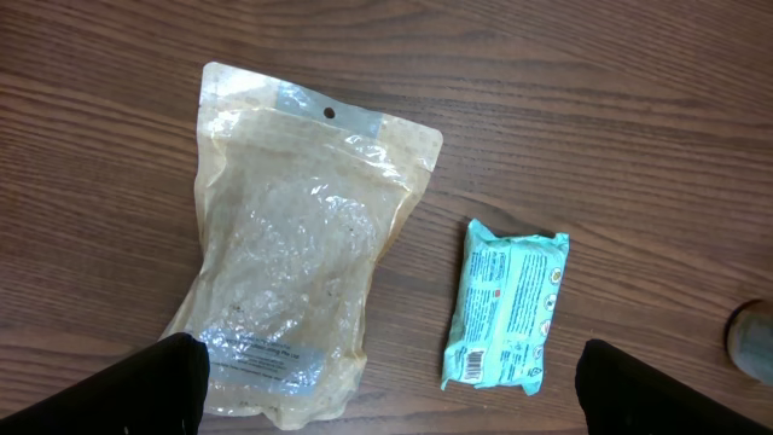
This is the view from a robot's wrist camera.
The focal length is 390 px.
1. Suppose the teal packet at pixel (x=513, y=265) is slid to the left in the camera's view while the gripper stays still. Relative to the gripper, is the teal packet at pixel (x=513, y=265) moving toward it or away from it?
Toward it
2. Suppose the teal packet at pixel (x=513, y=265) gets towed away from the bottle at pixel (x=750, y=324). Which side of the teal packet at pixel (x=513, y=265) is at the front, left or right?
Left
3. Holding the gripper still, which way must the bottle at pixel (x=750, y=324) be shifted, left or right as the camera sees it, to end up at the gripper?
Left
